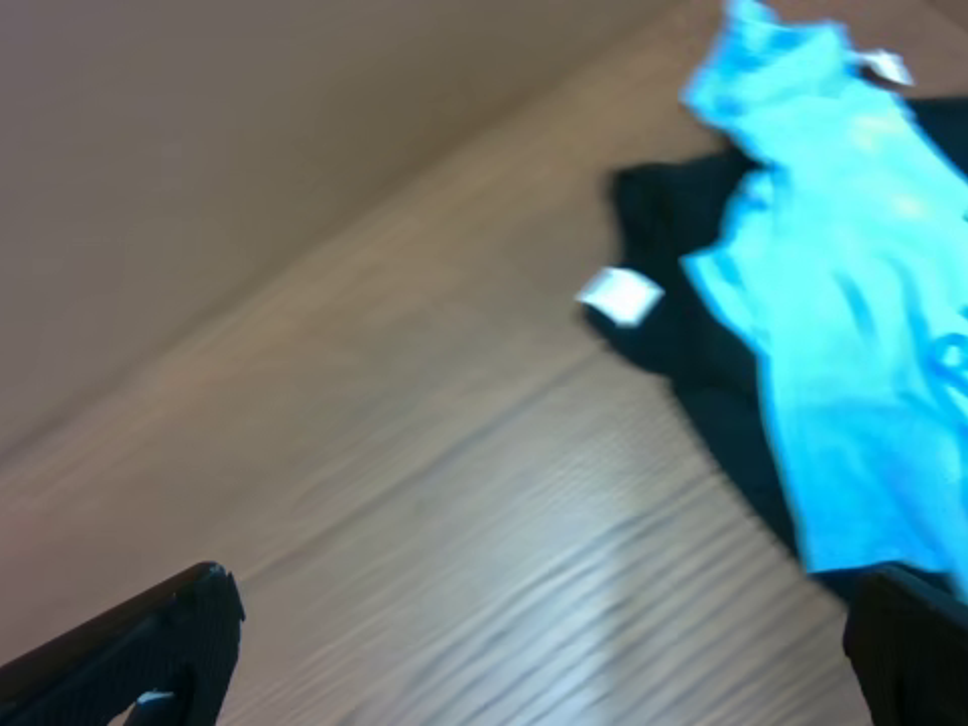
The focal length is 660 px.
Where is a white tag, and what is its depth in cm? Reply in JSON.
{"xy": [614, 297], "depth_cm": 34.9}
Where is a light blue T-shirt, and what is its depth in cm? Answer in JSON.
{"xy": [894, 384], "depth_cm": 30.3}
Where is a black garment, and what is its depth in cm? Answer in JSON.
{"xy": [680, 331], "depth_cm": 34.0}
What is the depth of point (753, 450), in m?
0.319
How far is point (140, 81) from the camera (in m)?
0.281
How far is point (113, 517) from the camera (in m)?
0.385
